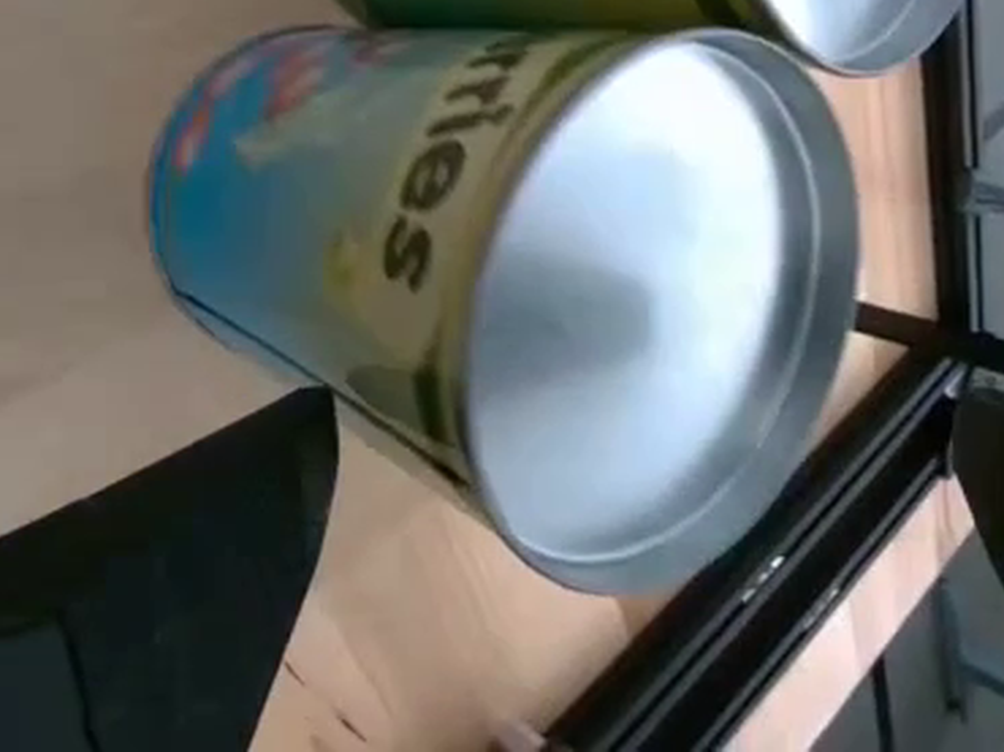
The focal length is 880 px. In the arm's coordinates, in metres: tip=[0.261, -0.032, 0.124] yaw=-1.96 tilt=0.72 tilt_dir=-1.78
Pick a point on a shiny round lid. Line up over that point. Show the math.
Shiny round lid: at (666, 286)
Spot straight below the gripper: (630, 406)
Gap right in the picture ≈ 0.005 m
Gap up in the picture ≈ 0.016 m
Picture right, in the arm's axes = (cos(yaw), sin(yaw)) = (cos(-1.96), sin(-1.96)) = (-0.379, -0.925)
Picture up, in the arm's axes = (-sin(yaw), cos(yaw)) = (0.925, -0.379)
Move = gap right × picture right + gap up × picture up = 0.005 × (-0.379, -0.925) + 0.016 × (0.925, -0.379) = (0.013, -0.011) m
New position = tip + move = (0.261, -0.032) + (0.013, -0.011) = (0.274, -0.043) m
Distance to move = √(0.013² + (-0.011)²) = 0.017 m
Lined up to begin with (within 0.02 m)? 0.017 < 0.02, so yes
